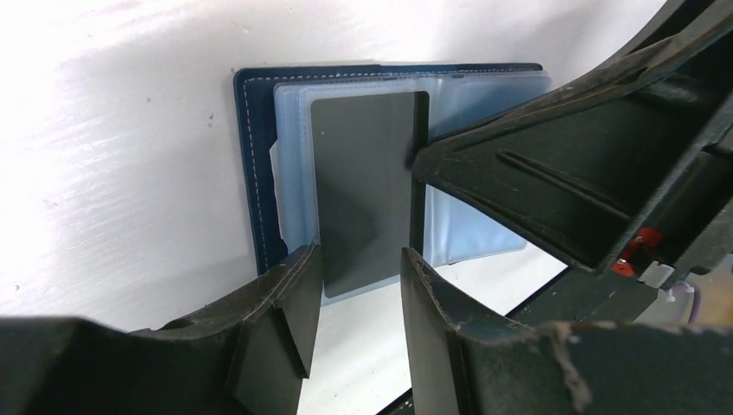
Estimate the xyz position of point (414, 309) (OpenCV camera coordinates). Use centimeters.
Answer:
(1.1, 2.6, 10.1)

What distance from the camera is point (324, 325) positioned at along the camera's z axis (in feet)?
0.595

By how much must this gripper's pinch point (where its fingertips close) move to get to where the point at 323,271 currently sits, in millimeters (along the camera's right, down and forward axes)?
(-16, 9, 14)

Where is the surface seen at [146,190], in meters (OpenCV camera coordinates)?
(-0.075, -0.007, 0.124)

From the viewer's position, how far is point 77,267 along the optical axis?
0.121 m

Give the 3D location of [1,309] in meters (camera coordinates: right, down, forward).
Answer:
(-0.114, 0.030, 0.114)

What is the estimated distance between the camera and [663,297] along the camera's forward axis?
0.413 metres

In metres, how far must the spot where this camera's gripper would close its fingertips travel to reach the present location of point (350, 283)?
0.030

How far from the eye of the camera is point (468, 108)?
17.2 centimetres

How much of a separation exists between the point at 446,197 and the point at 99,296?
0.146m

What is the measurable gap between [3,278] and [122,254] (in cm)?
3.1

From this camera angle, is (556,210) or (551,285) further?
(551,285)

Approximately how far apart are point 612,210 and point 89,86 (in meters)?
0.170

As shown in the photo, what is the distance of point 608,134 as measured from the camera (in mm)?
124

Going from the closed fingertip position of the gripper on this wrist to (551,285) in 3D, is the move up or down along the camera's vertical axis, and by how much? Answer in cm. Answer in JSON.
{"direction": "down", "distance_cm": 4.0}

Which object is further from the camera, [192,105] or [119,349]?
[192,105]

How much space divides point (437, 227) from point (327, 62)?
9.4 cm

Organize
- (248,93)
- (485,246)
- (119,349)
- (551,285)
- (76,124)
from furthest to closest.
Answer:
(551,285) → (485,246) → (248,93) → (76,124) → (119,349)

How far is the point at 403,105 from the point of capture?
15.5cm

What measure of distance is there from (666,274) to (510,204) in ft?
0.178

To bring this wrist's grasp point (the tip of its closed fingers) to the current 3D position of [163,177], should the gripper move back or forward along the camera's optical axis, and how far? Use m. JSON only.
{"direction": "back", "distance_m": 0.024}

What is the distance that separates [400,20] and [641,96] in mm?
90

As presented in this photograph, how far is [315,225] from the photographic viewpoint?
6.07 inches

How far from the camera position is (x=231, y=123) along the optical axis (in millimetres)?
131

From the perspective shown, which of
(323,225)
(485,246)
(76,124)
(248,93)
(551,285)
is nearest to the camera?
(76,124)

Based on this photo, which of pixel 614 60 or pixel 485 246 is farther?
pixel 485 246

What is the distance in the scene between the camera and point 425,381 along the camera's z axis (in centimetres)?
7.6
